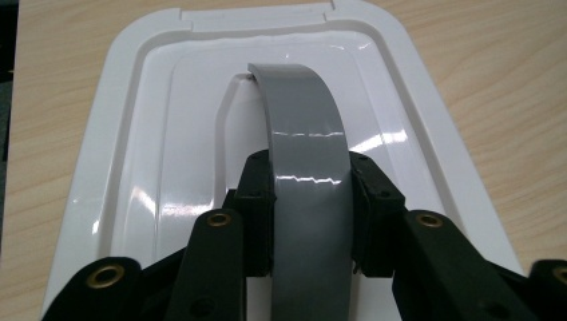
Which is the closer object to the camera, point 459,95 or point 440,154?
point 440,154

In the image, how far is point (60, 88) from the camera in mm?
169

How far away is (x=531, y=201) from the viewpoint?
0.139 meters

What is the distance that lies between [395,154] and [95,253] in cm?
14.2

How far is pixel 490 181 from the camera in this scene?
0.143 meters

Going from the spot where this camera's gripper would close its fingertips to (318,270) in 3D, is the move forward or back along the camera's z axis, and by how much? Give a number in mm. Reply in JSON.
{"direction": "back", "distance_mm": 38}

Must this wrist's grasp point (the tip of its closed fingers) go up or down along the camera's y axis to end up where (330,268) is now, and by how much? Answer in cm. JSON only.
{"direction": "down", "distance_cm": 2.1}

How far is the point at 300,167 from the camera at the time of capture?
0.079 metres

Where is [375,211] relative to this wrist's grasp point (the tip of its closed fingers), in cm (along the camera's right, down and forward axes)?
(1.2, 0.5, -4.4)

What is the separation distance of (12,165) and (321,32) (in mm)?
186

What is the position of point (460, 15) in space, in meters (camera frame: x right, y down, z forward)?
(0.122, -0.100, 0.198)

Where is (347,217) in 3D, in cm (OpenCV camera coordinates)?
(1.7, 1.5, 7.7)

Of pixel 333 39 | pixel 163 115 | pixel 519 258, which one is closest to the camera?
pixel 519 258

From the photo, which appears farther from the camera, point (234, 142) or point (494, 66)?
point (494, 66)

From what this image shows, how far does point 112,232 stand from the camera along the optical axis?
0.127 meters

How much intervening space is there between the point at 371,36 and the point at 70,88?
18.4 cm

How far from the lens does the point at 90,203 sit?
13.0 centimetres

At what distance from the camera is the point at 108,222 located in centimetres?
12.8

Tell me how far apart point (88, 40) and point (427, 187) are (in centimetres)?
22.0

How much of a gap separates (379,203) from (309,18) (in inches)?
6.07

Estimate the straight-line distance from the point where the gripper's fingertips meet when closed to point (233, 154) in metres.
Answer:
0.049

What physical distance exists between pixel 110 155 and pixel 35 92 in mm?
74

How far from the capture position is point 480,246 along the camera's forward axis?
12.0 centimetres

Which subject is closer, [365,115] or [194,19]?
[365,115]

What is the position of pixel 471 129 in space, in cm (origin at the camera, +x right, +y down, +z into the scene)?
(10.2, -1.7, 15.7)

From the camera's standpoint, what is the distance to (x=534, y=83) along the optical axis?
171mm

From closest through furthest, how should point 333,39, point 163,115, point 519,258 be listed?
point 519,258 < point 163,115 < point 333,39
